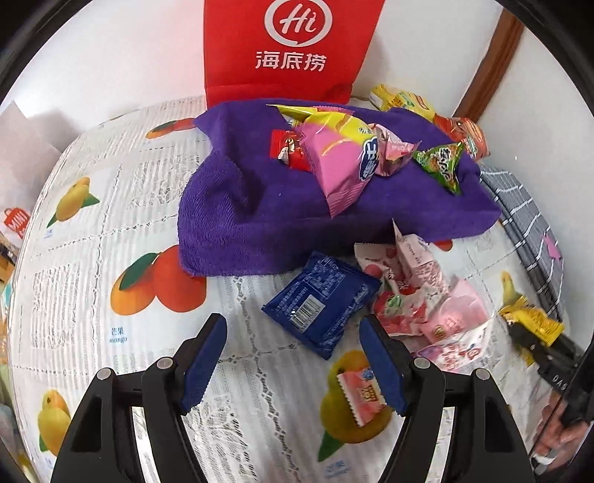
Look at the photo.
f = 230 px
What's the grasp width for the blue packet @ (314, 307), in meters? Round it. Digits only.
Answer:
0.04
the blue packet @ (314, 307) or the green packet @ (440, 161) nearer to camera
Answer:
blue packet
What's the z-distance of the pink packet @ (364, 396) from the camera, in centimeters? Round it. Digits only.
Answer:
12
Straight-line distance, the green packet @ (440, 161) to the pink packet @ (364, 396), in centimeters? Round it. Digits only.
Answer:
28
